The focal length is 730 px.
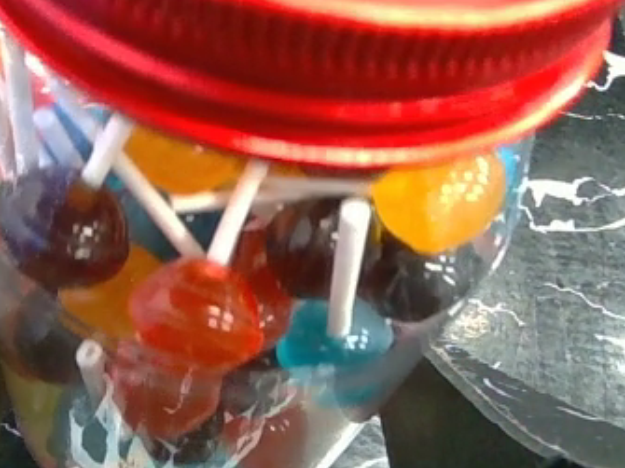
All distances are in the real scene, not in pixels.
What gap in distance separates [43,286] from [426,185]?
0.139 ft

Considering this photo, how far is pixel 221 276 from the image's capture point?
0.241 feet

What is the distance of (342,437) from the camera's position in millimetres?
118

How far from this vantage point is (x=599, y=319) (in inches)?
8.20

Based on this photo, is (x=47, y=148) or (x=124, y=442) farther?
(x=124, y=442)

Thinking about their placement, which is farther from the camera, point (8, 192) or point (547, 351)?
point (547, 351)

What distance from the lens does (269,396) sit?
0.089 m

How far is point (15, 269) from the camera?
0.259ft

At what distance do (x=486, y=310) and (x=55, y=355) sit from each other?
135 millimetres

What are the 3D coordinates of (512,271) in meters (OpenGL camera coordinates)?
(0.054, -0.010, -0.209)

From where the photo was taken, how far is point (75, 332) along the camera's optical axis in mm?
83

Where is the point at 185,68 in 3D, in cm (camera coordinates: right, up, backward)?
(-0.9, 1.2, -5.3)

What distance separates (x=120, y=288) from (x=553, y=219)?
6.80 inches

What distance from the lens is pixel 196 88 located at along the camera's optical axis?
0.053 meters

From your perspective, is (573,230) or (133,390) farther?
(573,230)

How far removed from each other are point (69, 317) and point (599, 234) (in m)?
0.181

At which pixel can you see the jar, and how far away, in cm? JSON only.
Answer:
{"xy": [226, 409], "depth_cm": 9.0}

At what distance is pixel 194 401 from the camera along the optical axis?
0.289 ft
